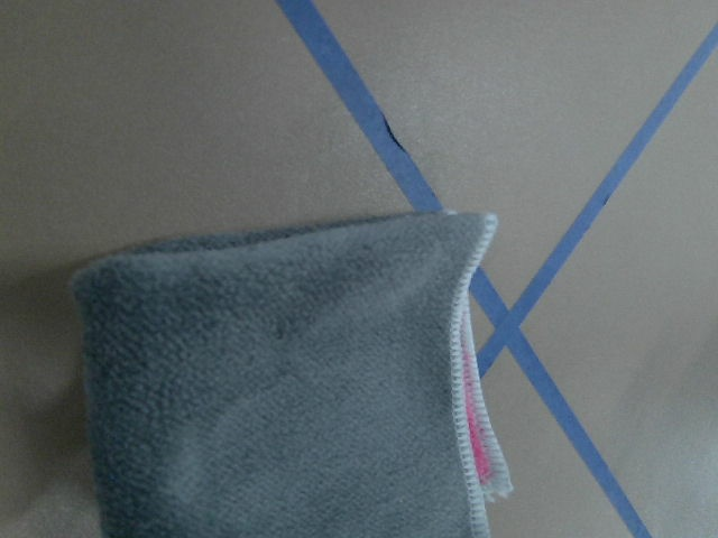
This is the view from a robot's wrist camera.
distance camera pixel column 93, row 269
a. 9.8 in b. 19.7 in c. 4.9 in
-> c.
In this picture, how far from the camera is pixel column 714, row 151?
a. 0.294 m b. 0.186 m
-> a.
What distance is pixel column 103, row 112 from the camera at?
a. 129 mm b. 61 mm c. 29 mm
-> a.
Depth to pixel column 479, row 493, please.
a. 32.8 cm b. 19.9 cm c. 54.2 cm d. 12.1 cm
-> b.
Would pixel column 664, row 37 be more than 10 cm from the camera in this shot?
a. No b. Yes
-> b.
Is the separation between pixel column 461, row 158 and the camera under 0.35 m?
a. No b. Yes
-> b.
